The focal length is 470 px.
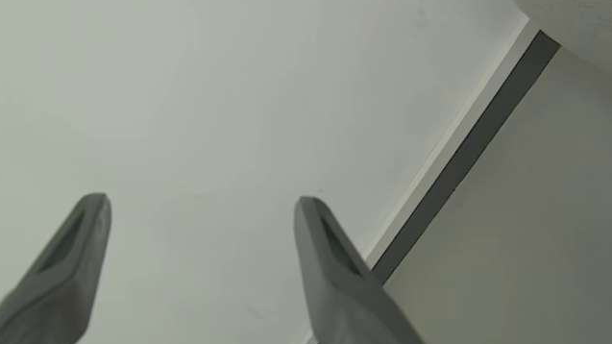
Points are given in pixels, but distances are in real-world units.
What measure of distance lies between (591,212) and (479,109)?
202 mm

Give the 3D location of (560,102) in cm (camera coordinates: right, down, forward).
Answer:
(32.5, -9.1, 68.7)

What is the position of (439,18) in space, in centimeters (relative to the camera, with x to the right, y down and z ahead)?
(16.8, -19.9, 65.7)

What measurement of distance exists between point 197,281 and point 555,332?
1.673ft

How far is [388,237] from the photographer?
0.82 m

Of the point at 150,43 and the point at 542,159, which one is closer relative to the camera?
the point at 150,43

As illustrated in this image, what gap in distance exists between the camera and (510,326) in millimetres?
643

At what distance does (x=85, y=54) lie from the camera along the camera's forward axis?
0.57 meters

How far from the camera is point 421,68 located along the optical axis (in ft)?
2.25

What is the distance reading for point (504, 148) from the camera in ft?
2.45

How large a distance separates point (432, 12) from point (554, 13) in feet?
1.05

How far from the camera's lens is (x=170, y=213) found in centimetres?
71.7

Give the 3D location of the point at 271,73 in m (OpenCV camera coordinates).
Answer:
(-0.049, -0.133, 0.640)

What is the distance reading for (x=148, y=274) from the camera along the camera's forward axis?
0.77 m

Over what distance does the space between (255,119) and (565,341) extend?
453mm

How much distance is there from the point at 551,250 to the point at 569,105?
188 millimetres

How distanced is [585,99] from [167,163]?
54.9 cm

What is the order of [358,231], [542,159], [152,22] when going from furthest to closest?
1. [358,231]
2. [542,159]
3. [152,22]

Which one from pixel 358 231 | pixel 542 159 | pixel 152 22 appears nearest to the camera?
pixel 152 22

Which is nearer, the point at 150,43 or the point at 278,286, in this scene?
the point at 150,43

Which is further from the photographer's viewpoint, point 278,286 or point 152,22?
point 278,286

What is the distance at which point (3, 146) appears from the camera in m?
0.60

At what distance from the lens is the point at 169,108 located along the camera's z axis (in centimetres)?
63.0
